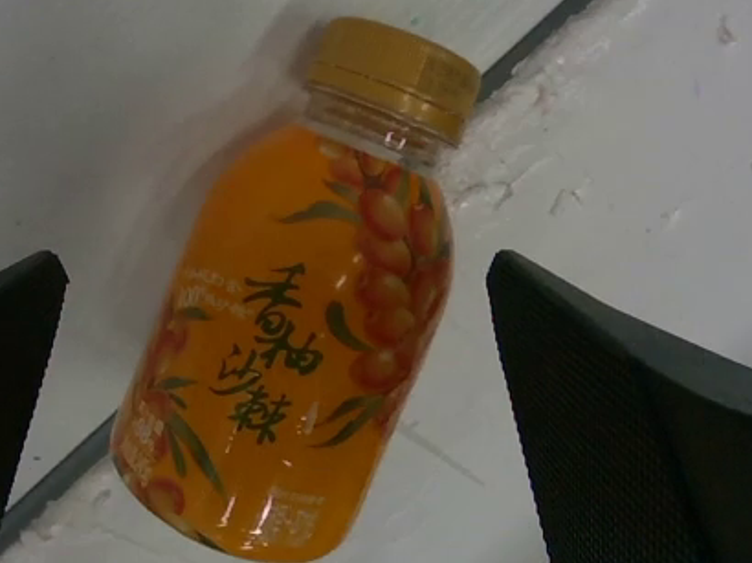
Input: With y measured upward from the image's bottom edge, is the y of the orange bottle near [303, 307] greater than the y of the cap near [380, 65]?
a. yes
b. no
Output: b. no
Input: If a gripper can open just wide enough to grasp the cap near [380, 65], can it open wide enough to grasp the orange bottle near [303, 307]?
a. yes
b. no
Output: b. no
